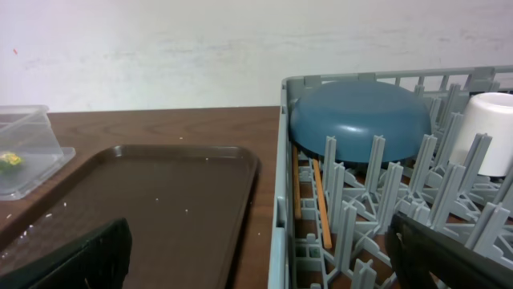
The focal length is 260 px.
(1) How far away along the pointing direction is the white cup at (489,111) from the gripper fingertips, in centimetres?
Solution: 21.2
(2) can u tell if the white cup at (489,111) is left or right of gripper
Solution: right
